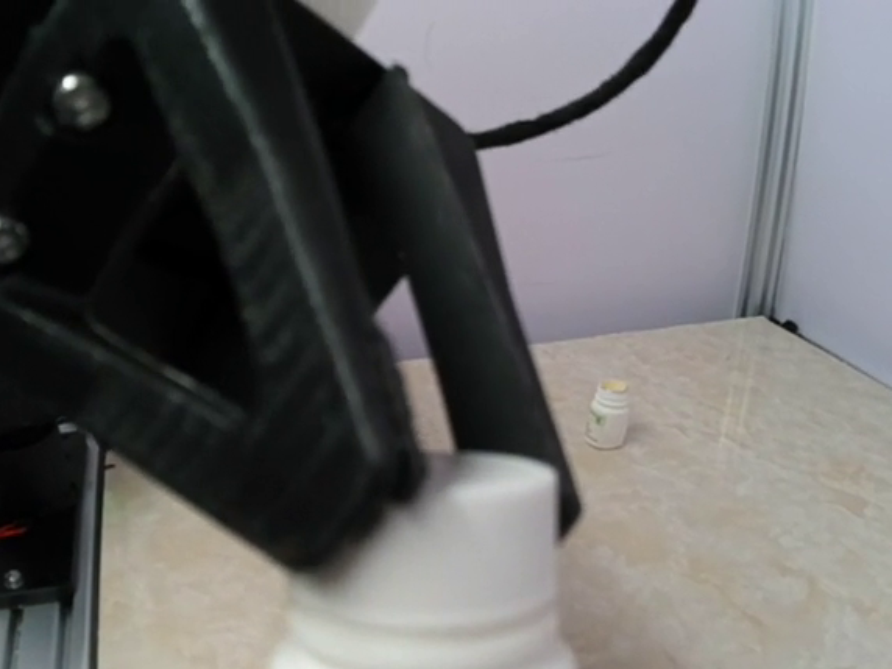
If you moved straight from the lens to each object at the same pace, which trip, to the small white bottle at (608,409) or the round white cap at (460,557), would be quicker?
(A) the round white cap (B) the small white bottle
A
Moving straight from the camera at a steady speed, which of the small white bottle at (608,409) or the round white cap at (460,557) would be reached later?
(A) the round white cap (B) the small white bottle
B
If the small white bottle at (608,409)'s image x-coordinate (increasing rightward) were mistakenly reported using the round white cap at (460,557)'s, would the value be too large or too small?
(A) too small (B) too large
A
